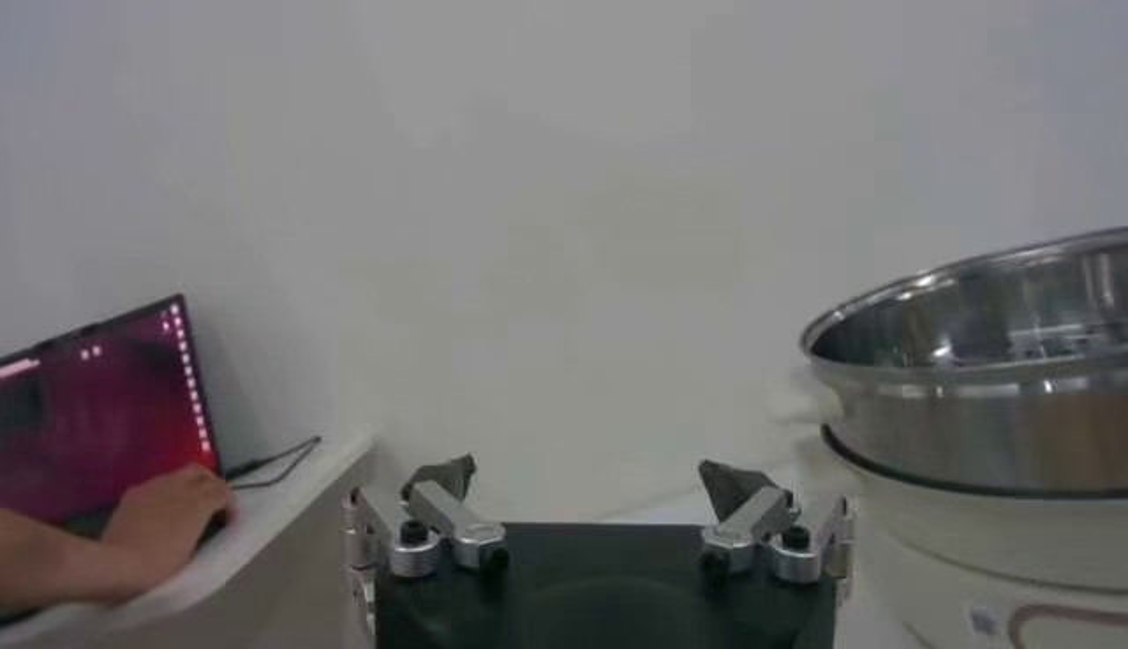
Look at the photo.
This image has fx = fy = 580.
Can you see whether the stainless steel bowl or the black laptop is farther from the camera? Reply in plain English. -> The black laptop lies farther out.
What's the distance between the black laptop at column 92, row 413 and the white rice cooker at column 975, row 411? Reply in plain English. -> Around 94.4 cm, point to point.
